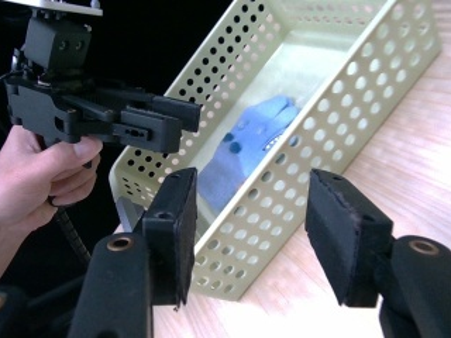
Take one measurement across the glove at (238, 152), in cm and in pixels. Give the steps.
True size: about 13.4 cm
Opposite edges: (204, 197), (284, 95)
Size in the image = sqrt((284 - 204)^2 + (197 - 95)^2) = 130 px
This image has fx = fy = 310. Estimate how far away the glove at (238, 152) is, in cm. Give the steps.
Depth = focal length * true size / size in the image = 310 * 13.4 / 130 = 32.0 cm
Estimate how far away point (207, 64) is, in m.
0.363
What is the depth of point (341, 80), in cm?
19.9
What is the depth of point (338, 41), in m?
0.320
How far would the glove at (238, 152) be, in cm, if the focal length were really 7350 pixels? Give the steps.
Depth = focal length * true size / size in the image = 7350 * 13.4 / 130 = 757.6 cm
